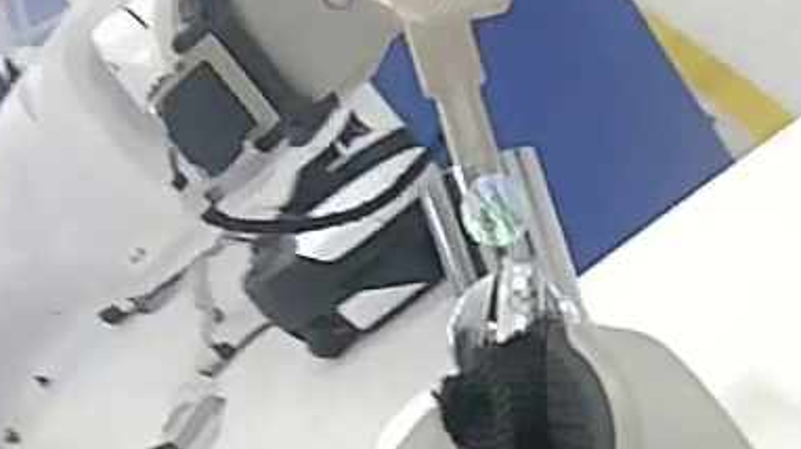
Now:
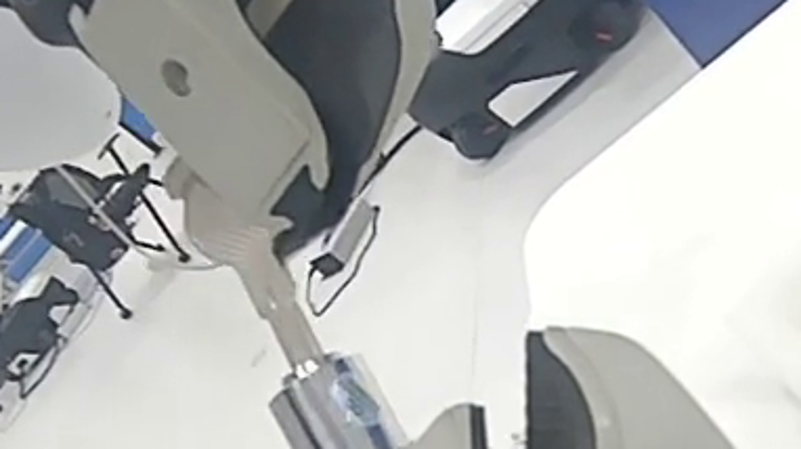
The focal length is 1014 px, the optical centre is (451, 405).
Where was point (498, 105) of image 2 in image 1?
[347, 310]
